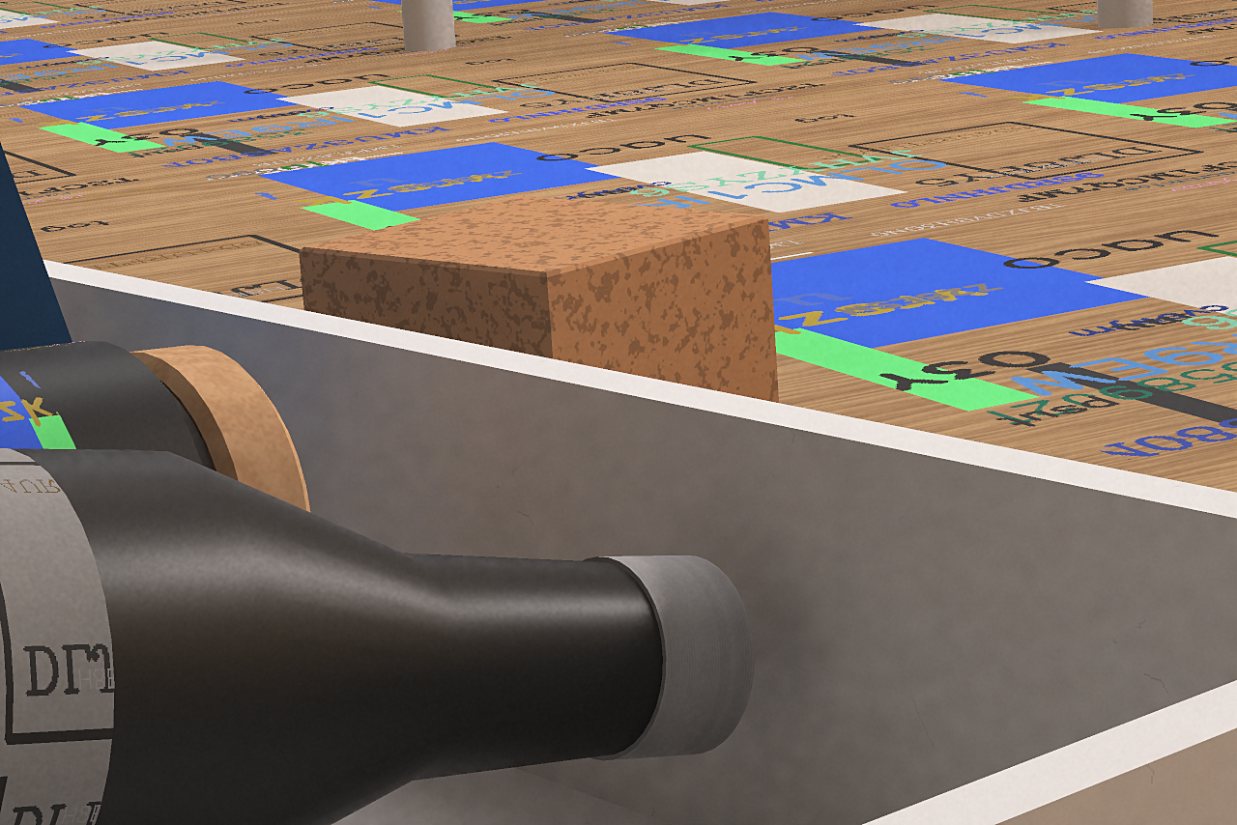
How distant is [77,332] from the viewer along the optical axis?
0.628 meters

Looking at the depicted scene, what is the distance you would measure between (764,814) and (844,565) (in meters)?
0.050

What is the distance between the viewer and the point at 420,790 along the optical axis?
529 mm

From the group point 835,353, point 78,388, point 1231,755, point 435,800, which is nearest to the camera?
point 1231,755

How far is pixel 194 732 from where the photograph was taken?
37.5 cm

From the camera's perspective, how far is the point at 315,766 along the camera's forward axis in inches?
15.46

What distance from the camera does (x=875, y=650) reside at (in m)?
0.457

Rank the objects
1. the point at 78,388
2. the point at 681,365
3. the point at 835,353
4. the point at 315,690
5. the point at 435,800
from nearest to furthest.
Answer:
1. the point at 315,690
2. the point at 78,388
3. the point at 435,800
4. the point at 681,365
5. the point at 835,353

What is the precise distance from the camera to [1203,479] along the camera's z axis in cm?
70.3

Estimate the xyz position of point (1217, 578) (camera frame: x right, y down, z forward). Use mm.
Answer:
(78, 22, 402)

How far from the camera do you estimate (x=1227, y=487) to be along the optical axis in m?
0.695

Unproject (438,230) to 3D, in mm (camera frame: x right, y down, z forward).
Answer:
(-36, -36, 608)

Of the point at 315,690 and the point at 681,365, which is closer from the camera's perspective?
the point at 315,690

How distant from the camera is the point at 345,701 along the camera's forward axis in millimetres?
395

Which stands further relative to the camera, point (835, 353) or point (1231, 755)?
point (835, 353)

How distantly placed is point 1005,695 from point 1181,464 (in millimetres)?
292

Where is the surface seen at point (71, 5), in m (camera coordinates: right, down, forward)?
(-0.372, -0.278, 2.100)

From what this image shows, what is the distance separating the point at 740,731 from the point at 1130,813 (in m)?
0.178

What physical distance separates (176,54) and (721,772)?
1308 mm

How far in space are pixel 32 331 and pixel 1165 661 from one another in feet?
0.668

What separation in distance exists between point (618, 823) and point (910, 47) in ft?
3.523

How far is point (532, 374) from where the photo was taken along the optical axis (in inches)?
20.10
